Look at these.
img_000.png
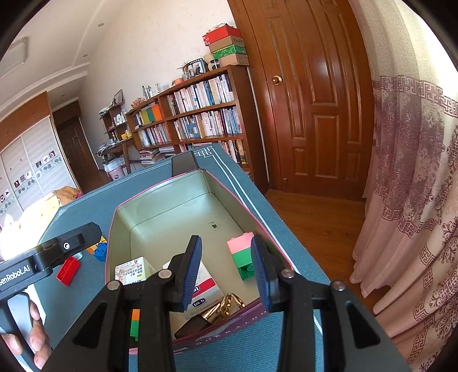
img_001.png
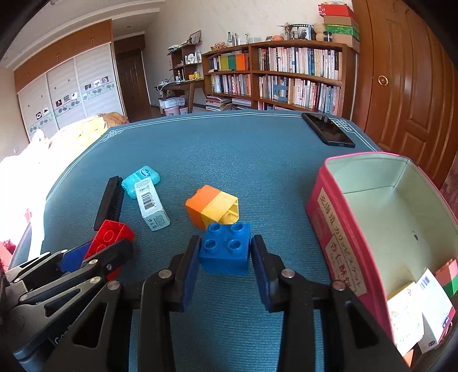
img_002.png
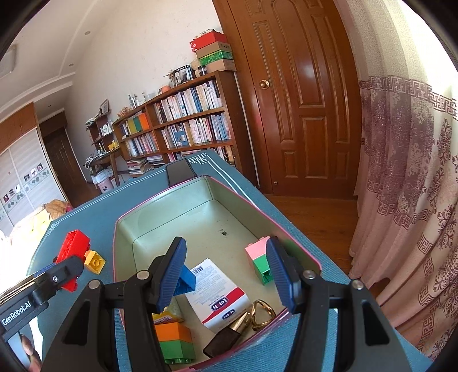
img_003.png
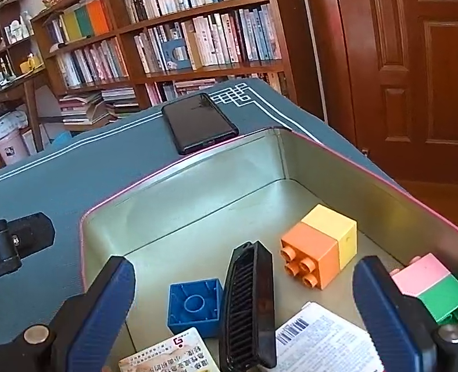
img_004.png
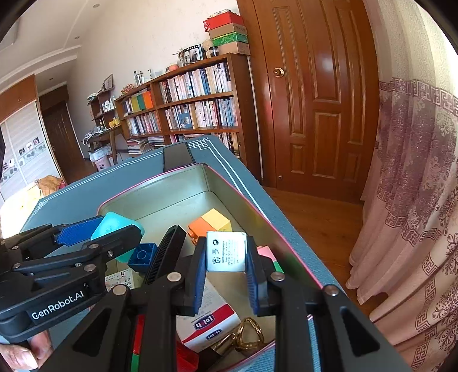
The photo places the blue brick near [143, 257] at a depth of 0.185 m.
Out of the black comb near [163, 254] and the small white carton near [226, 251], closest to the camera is the small white carton.
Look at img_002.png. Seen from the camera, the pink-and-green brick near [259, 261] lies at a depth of 0.169 m.
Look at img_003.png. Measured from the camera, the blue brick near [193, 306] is 0.209 m away.
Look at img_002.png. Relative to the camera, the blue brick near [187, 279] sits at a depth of 0.145 m.
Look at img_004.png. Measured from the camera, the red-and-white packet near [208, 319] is 0.104 m away.
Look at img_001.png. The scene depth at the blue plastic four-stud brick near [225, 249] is 0.104 m.
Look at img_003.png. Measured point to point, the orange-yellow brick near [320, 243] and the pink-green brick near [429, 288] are 0.071 m apart.
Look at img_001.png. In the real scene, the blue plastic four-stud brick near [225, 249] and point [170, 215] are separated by 0.105 m, point to point.
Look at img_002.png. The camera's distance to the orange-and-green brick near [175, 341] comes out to 0.113 m.
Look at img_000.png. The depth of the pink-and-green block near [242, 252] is 0.176 m.
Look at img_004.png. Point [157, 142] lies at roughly 1.683 m from the camera.
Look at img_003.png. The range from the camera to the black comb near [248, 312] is 0.181 m.
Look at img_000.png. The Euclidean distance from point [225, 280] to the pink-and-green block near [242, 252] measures 0.043 m.
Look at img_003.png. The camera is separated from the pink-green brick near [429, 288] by 0.159 m.
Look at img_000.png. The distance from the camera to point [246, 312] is 0.112 m.
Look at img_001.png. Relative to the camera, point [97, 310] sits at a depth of 0.046 m.
